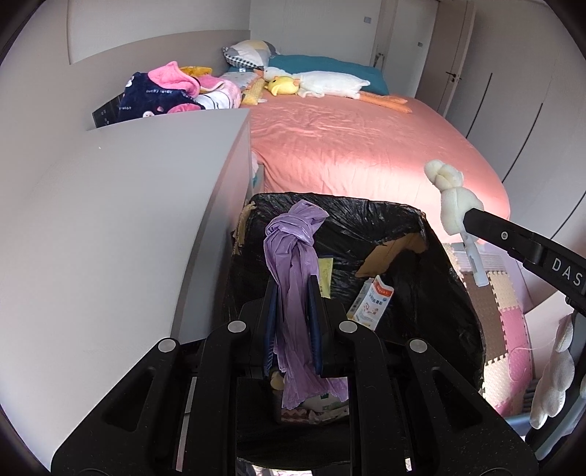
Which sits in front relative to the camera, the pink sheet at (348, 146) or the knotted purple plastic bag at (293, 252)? the knotted purple plastic bag
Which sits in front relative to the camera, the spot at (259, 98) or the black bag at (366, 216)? the black bag at (366, 216)
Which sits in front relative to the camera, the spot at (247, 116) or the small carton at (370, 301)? the spot at (247, 116)
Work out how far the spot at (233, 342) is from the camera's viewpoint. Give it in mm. 70 mm
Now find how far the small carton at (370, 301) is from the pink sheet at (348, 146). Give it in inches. 27 in
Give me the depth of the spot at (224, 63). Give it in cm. 139 cm
